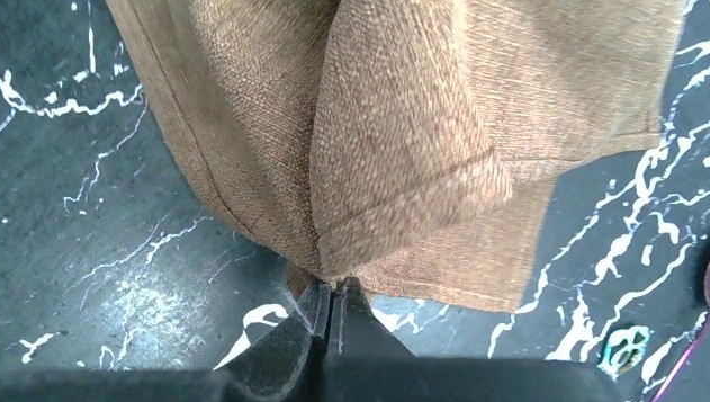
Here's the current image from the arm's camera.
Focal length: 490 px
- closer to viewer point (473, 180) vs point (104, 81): point (473, 180)
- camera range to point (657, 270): 0.28 m
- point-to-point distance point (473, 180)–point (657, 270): 0.21 m
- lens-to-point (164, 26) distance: 0.21 m
